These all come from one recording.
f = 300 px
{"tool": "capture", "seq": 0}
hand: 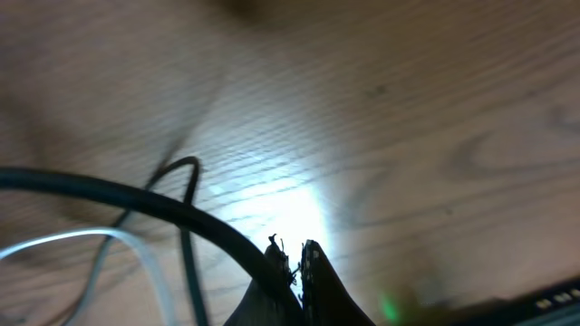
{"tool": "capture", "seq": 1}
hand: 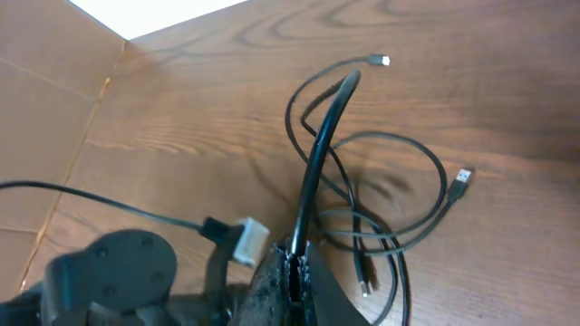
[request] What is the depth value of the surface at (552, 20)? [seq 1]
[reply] 30.4 cm, roughly.
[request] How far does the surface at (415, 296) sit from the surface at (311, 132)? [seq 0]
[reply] About 19.5 cm.
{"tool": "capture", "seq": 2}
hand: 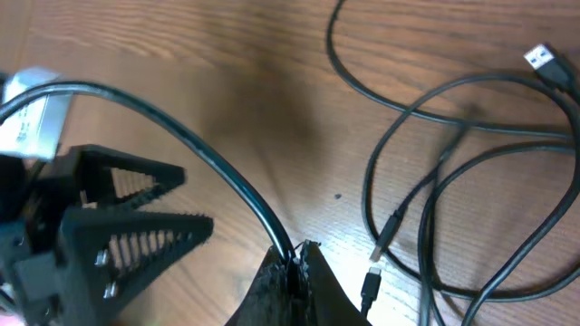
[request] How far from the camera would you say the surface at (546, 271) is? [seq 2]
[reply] Around 19.2 cm.
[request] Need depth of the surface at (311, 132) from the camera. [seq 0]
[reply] Approximately 19.7 cm.
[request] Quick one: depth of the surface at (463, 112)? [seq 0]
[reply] The camera is 20.4 cm from the surface at (463, 112).
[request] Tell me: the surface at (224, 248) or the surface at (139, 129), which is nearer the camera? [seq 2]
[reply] the surface at (224, 248)
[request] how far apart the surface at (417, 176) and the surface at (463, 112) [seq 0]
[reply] That's roughly 5.4 cm.
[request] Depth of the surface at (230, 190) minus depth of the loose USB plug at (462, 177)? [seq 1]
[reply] 16.5 cm.
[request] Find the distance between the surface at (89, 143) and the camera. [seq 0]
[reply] That's 18.1 cm.
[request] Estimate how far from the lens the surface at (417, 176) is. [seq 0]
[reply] Somewhere near 22.0 cm.
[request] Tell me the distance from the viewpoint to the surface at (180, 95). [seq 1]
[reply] The depth is 63.1 cm.
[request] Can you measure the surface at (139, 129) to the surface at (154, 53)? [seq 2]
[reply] Around 10.9 cm, point to point.
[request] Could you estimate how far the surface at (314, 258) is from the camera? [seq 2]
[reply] Maybe 7.7 cm.
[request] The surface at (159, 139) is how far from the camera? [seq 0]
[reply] 18.6 cm, roughly.
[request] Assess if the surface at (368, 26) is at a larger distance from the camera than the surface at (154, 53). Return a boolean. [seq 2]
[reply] false
